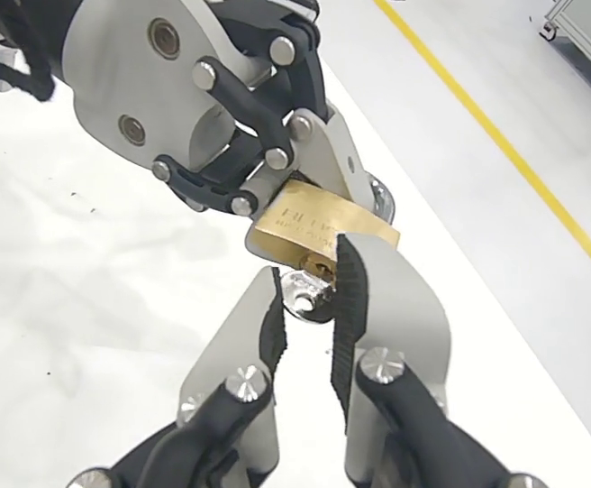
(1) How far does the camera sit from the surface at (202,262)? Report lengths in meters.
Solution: The surface at (202,262) has a depth from the camera of 0.376m.
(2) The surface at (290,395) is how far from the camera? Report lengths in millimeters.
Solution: The depth of the surface at (290,395) is 334mm.
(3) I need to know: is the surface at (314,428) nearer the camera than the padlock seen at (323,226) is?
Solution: nope
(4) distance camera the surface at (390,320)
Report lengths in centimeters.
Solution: The surface at (390,320) is at a depth of 9.4cm.
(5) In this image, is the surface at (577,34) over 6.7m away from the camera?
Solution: nope
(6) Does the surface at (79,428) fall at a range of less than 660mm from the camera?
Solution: yep
